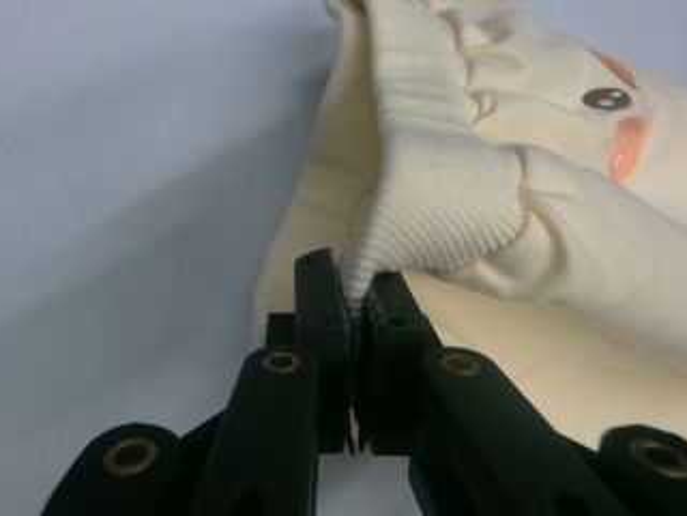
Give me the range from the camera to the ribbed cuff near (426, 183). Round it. around 4 in
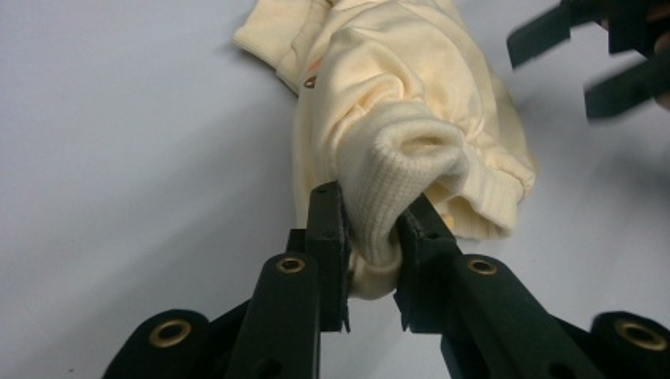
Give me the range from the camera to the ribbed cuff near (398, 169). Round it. around 3 in
